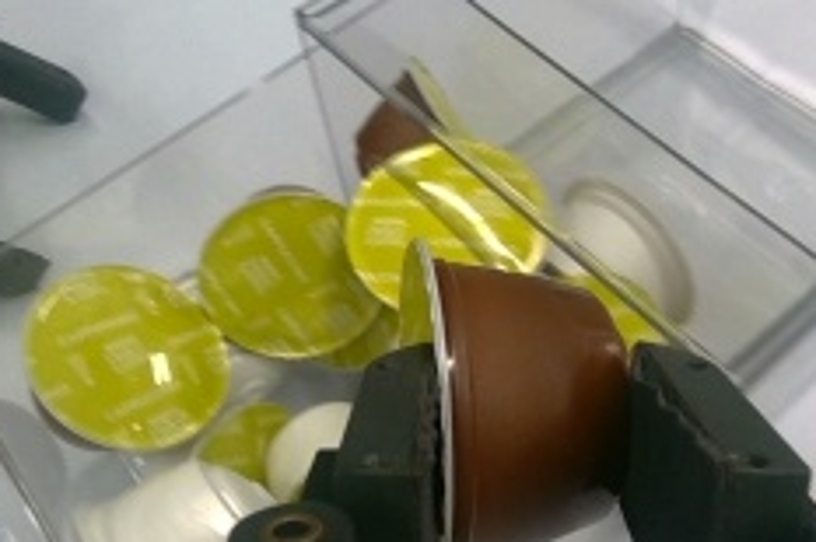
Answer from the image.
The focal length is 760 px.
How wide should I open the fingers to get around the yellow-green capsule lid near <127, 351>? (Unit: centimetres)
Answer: Around 4.9 cm
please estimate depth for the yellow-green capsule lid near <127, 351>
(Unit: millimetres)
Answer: Around 197 mm
